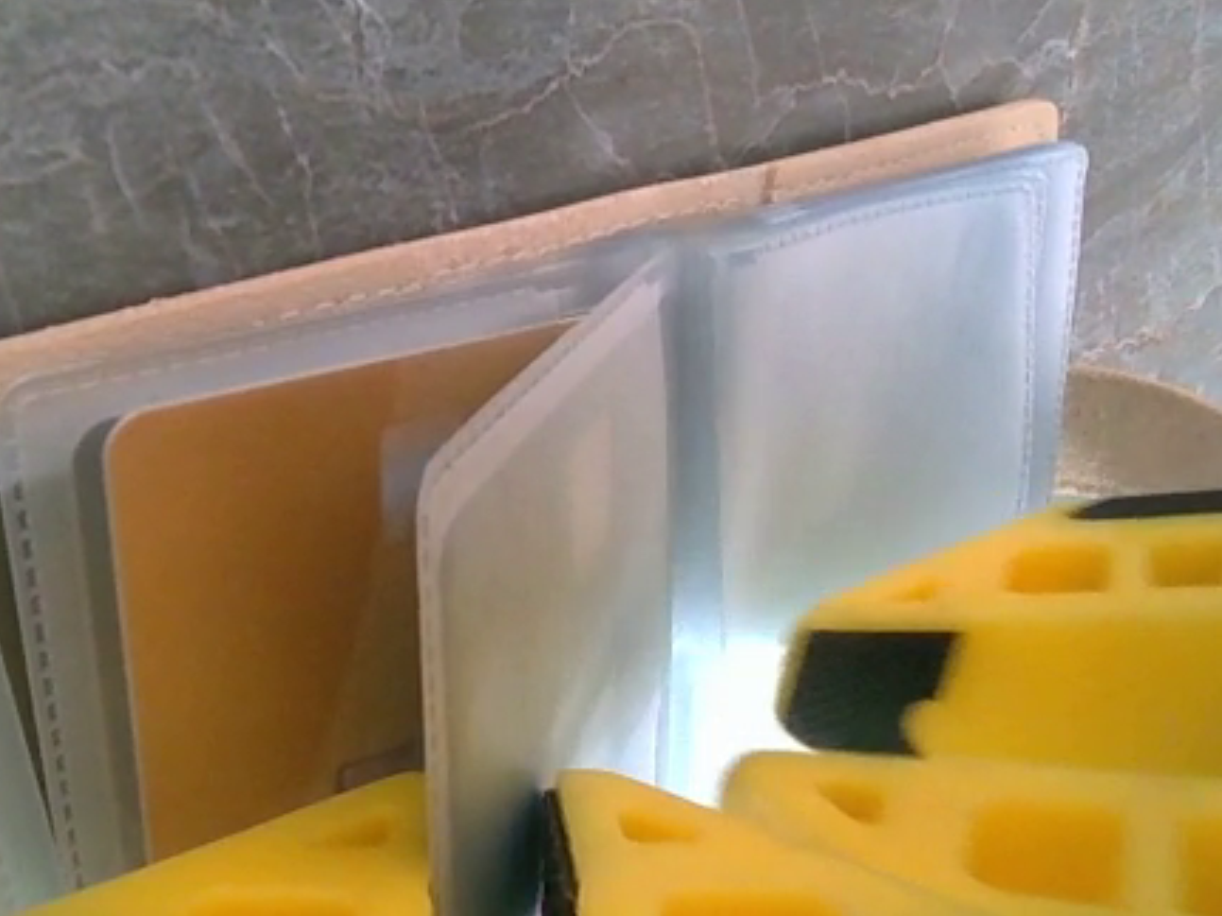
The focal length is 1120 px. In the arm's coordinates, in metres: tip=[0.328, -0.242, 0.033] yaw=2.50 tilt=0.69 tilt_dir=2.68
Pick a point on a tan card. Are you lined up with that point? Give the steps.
Tan card: pixel (248, 577)
Going straight down, the gripper lands at: (502, 821)
Gap right in the image ≈ -0.016 m
Gap up in the image ≈ 0.024 m
Image right, in the arm's axes = (cos(yaw), sin(yaw)) = (cos(2.50), sin(2.50)) = (-0.801, 0.598)
Image up, in the arm's axes = (-sin(yaw), cos(yaw)) = (-0.598, -0.801)
Move = gap right * image right + gap up * image up = -0.016 * (-0.801, 0.598) + 0.024 * (-0.598, -0.801) = (-0.002, -0.029) m
Goal = tip + move = (0.328, -0.242) + (-0.002, -0.029) = (0.326, -0.271) m
Distance to move = sqrt((-0.002)^2 + (-0.029)^2) = 0.029 m
Lined up (within 0.02 m)? 0.029 >= 0.02, so no
